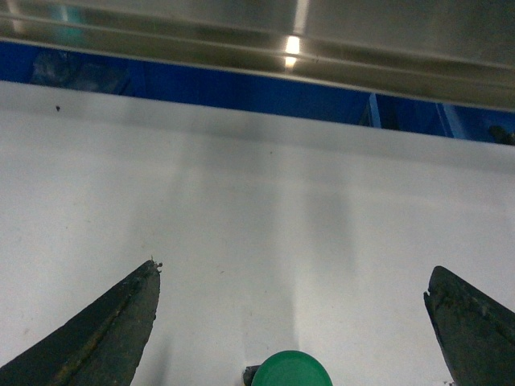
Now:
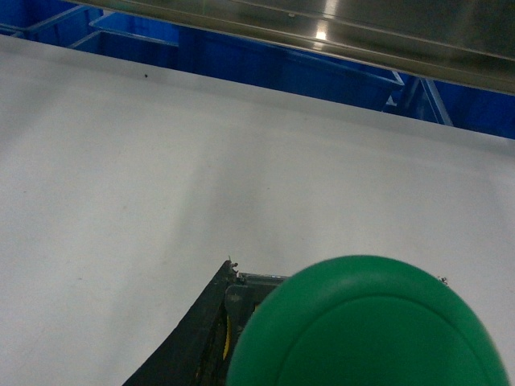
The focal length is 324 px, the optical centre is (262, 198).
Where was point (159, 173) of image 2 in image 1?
[73, 268]
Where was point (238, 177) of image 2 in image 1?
[182, 260]
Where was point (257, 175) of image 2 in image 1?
[208, 254]
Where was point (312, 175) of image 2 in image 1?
[281, 244]
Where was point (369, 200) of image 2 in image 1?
[357, 273]
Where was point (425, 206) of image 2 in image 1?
[429, 271]
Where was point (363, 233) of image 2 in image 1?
[349, 329]
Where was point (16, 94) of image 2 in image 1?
out of view
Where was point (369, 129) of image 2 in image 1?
[355, 158]
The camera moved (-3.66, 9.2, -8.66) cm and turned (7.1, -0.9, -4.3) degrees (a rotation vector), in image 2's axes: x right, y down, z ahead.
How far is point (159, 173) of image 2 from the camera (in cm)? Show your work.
In image 1: (73, 268)
Lens distortion: small
Without the rotation = (73, 268) rotated by (-7.1, 0.9, 4.3) degrees = (67, 296)
Parallax in y = 296 − 173 = 123 px
Pixels from centre = 296 − 198 = 98 px
Depth = (focal length × move down − pixels from centre × move ahead) ÷ parallax = (324 × 9.2 − 98 × (-8.66)) ÷ 123 = (2980.8 − (-848.68)) ÷ 123 = 3829.48 ÷ 123 = 31.1 cm
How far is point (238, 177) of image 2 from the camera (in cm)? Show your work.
In image 1: (182, 260)
Lens distortion: small
Without the rotation = (182, 260) rotated by (-7.1, 0.9, 4.3) degrees = (179, 296)
Parallax in y = 296 − 177 = 119 px
Pixels from centre = 296 − 198 = 98 px
Depth = (focal length × move down − pixels from centre × move ahead) ÷ parallax = (324 × 9.2 − 98 × (-8.66)) ÷ 119 = (2980.8 − (-848.68)) ÷ 119 = 3829.48 ÷ 119 = 32.2 cm
